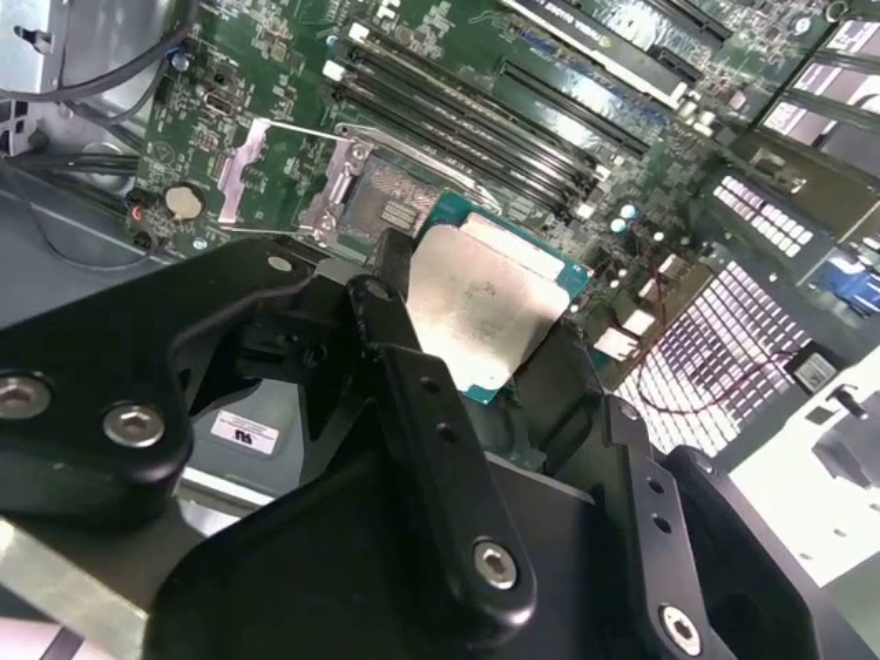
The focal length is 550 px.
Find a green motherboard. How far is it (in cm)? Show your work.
Pixel: (407, 102)
Opposite edges: (147, 136), (734, 136)
Span in pixels = 734 - 147 = 587 px
Real span ~ 29.5 cm
Depth = focal length * real span / span in pixels = 550 * 29.5 / 587 = 27.6 cm
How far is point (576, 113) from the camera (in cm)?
28.5
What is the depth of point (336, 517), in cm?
6.8
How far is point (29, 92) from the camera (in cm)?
20.9
